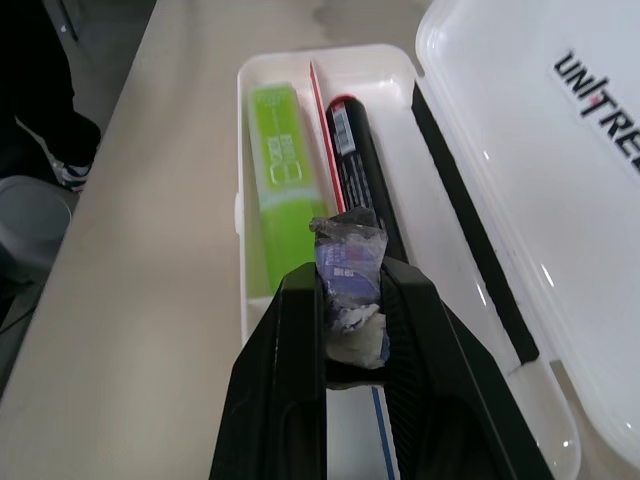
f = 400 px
the small crumpled bluish-white scrap @ (350,263) further than 20cm from cam
True or false?
Answer: False.
Can you tell how far the point at (489,155) is from the camera?
Answer: About 16cm.
Tell me the distance from the camera to the point at (597,462).
Answer: About 12cm.
distance from camera to the point at (298,75)?
Answer: About 21cm.
